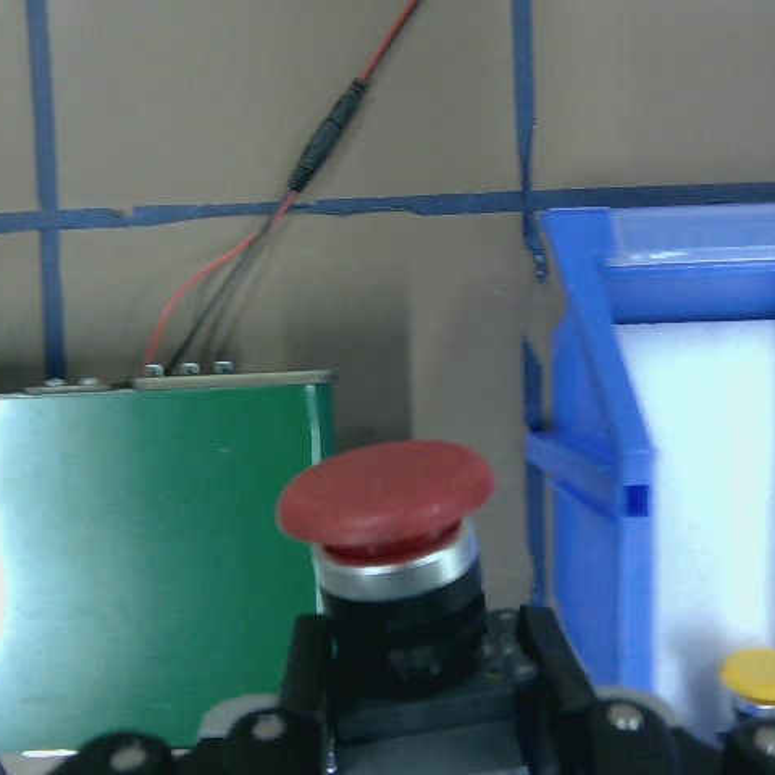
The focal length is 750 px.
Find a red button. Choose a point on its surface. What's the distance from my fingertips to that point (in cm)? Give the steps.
Where the fingertips would meet: pixel (423, 657), depth: about 16.0 cm
Red button: pixel (381, 501), depth: about 13.7 cm
Ahead = object depth - fingertip depth = 13.7 - 16.0 = -2.3 cm
Right of the fingertips: about -0.9 cm
Down from the fingertips: about -3.7 cm
Distance = sqrt(ahead^2 + right^2 + down^2) = sqrt((-2.3)^2 + (-0.9)^2 + (-3.7)^2) = 4.4 cm
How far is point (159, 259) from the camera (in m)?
0.371
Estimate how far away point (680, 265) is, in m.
0.308
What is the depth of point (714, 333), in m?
0.353
